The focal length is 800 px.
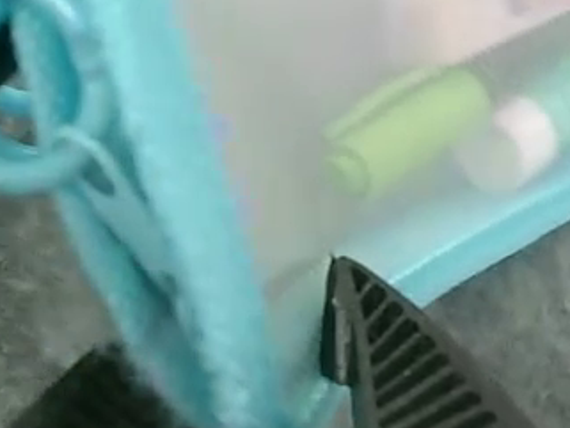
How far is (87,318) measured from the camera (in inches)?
7.24

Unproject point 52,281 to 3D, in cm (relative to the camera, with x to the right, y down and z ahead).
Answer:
(-5.2, 1.5, 18.4)

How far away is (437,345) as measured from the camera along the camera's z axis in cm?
10.5

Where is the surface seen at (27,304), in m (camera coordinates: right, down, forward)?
(-0.056, 0.020, 0.182)

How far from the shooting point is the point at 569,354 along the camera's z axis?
204mm

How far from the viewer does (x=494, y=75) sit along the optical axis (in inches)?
7.34

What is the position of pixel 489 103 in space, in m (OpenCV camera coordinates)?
(0.048, -0.026, 0.186)

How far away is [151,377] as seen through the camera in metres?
0.103

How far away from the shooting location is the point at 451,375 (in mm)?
99

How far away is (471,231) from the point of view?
18.9 cm

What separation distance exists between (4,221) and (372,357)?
4.26 inches

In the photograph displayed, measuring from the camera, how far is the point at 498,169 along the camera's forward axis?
0.189 m

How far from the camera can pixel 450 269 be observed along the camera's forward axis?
19.0 cm
